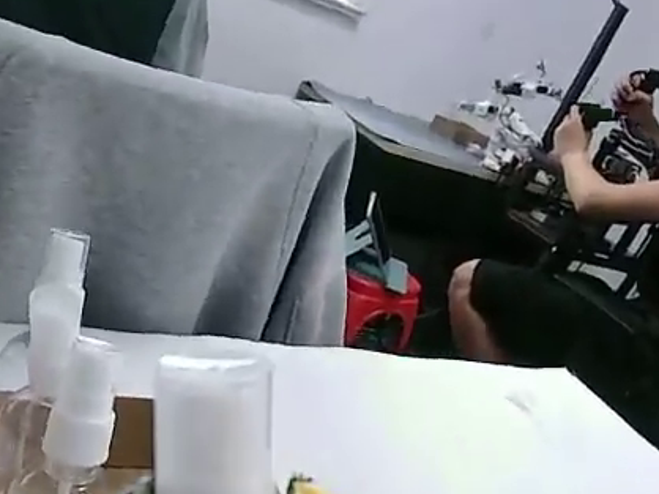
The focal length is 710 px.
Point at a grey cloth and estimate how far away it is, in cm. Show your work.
Location: (46, 145)
Edges: (23, 321), (44, 35)
Span in pixels = √((44 − 23)² + (321 − 35)²) = 287 px
Actual span ≈ 19.6 cm
Depth = focal length × actual span / span in pixels = 710 × 19.6 / 287 = 48.5 cm
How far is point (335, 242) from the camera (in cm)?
62.3
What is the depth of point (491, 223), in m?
2.142
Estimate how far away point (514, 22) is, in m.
2.557
